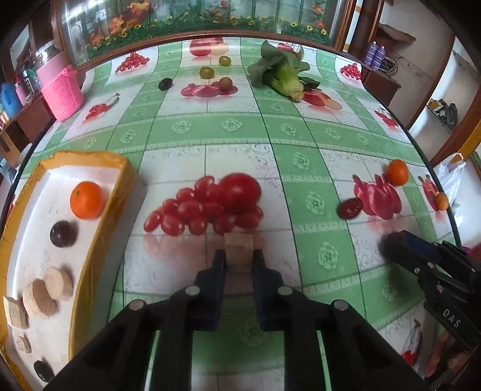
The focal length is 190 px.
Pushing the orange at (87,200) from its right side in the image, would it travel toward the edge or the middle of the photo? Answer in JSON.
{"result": "the edge"}
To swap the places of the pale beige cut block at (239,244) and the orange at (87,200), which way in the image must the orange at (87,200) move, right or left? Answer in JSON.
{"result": "right"}
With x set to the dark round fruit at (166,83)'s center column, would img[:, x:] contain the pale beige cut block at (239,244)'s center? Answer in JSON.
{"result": "yes"}
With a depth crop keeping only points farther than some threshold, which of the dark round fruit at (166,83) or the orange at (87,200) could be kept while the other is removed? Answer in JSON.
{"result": "the dark round fruit"}
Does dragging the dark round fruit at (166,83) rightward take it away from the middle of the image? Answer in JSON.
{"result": "no"}
